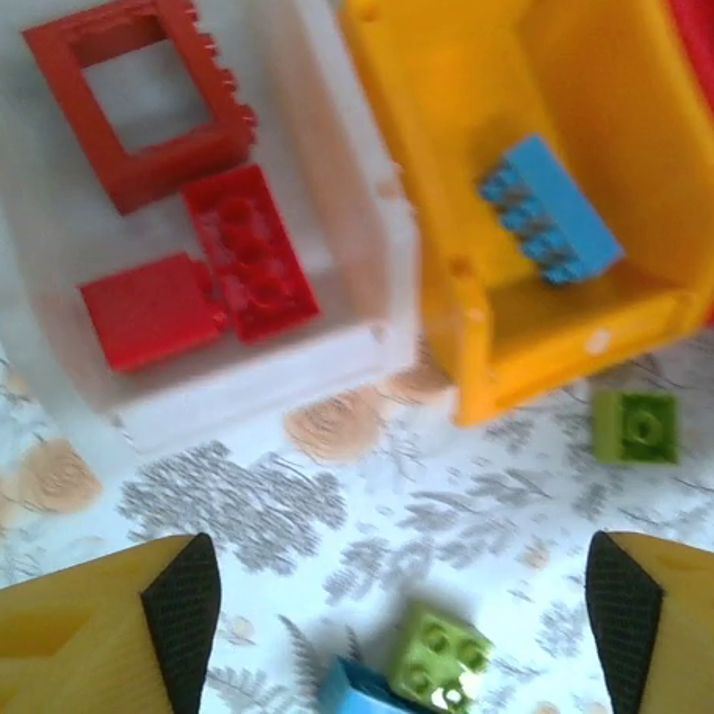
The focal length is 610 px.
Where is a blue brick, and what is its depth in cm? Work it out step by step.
Pixel: (539, 198)
Endpoints: (504, 158), (594, 276)
Size in pixels = √((594 − 504)² + (276 − 158)²) = 148 px
True size ≈ 6.2 cm
Depth = focal length × true size ÷ size in pixels = 610 × 6.2 ÷ 148 = 25.6 cm
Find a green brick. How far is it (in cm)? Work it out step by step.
Pixel: (442, 655)
Endpoints: (397, 645), (481, 676)
Size in pixels = √((481 − 397)² + (676 − 645)²) = 90 px
True size ≈ 3.4 cm
Depth = focal length × true size ÷ size in pixels = 610 × 3.4 ÷ 90 = 23.0 cm
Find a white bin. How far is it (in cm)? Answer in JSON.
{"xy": [282, 16], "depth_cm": 20.8}
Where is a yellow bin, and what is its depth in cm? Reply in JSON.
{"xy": [481, 55], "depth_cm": 28.9}
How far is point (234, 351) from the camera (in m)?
0.233
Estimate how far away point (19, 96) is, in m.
0.239
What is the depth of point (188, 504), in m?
0.238
